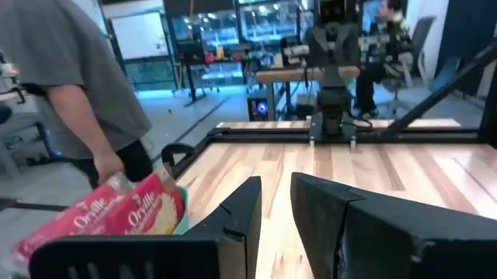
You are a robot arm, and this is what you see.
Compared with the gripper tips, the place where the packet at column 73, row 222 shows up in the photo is lower.
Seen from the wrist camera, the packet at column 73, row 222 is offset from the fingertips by 23.6 centimeters left.
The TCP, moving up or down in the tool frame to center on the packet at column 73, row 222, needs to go 14.8 centimeters down.
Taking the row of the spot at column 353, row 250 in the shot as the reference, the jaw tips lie above it.
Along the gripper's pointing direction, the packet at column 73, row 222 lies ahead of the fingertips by 16.5 centimeters.
